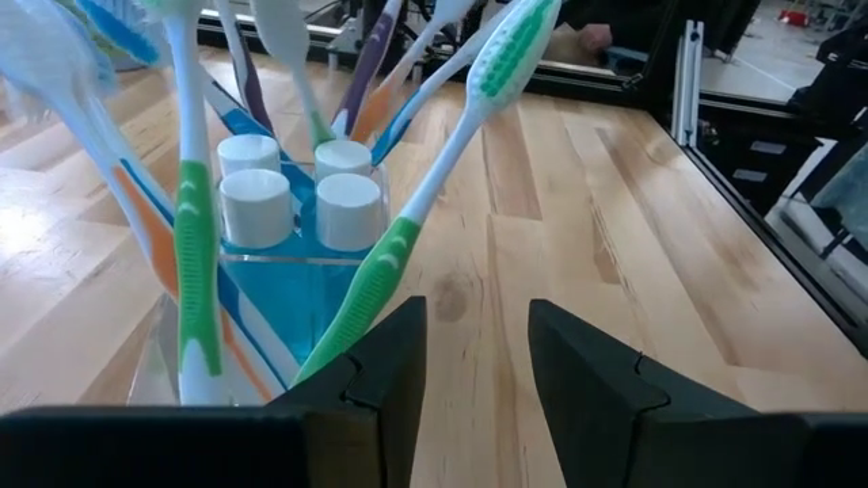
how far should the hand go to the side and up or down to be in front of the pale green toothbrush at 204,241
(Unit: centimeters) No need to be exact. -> left: 7 cm, up: 2 cm
